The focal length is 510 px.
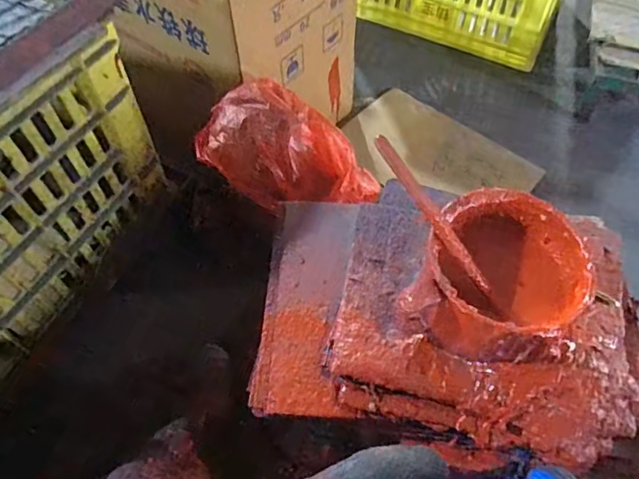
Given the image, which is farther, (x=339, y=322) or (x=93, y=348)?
(x=93, y=348)

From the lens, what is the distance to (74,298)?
737mm

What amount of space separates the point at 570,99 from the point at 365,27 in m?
0.53

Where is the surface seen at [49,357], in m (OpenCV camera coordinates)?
(-0.378, 0.167, 0.743)

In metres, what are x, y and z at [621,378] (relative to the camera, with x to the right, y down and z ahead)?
(0.262, 0.121, 0.427)

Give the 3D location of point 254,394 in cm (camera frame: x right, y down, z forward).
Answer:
(-6.2, 14.8, 49.4)

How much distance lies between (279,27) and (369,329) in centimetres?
50.6

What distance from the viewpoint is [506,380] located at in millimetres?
427

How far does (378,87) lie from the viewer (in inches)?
45.10

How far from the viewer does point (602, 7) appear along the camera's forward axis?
1055mm

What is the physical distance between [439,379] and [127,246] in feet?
1.77

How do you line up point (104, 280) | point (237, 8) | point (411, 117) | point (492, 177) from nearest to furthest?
1. point (237, 8)
2. point (104, 280)
3. point (492, 177)
4. point (411, 117)

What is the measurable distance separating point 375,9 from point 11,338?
108.1 centimetres

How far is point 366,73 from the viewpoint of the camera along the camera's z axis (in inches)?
45.86

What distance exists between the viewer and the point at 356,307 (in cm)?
49.1

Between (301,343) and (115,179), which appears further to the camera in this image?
(115,179)

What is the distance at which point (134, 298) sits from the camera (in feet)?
2.75

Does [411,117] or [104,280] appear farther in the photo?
[411,117]

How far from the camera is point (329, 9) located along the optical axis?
0.84m

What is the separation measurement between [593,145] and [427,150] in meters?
0.35

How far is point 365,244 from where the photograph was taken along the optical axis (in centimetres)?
53.5

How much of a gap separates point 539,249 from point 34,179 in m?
0.54

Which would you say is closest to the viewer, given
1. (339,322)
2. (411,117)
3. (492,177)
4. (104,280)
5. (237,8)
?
(339,322)
